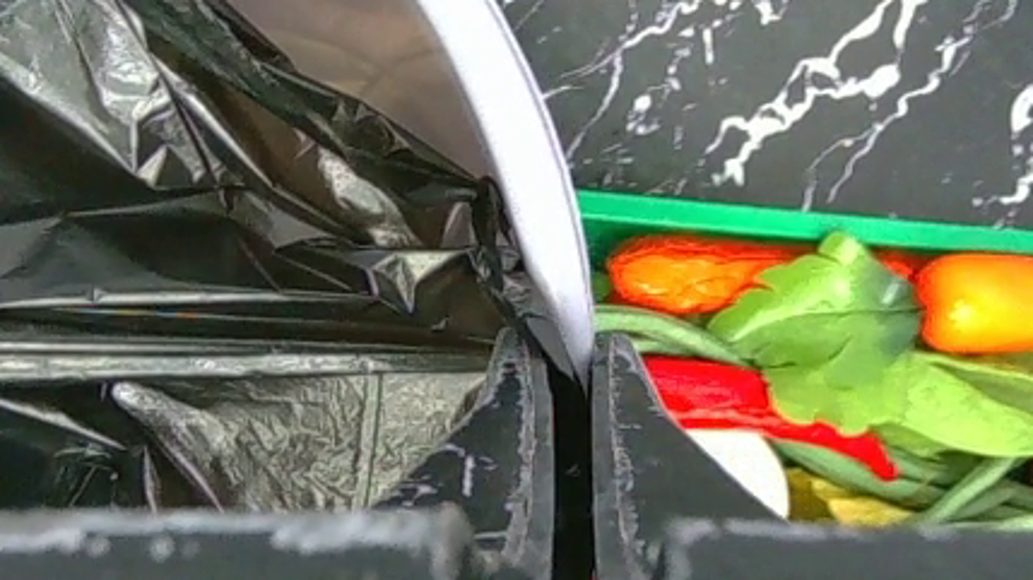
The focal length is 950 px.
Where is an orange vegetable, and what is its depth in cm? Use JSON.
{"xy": [663, 273], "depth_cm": 40.0}
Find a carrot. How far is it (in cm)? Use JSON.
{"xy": [990, 304], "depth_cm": 41.4}
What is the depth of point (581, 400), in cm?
11.7
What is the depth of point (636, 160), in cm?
45.5
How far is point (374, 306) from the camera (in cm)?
17.3
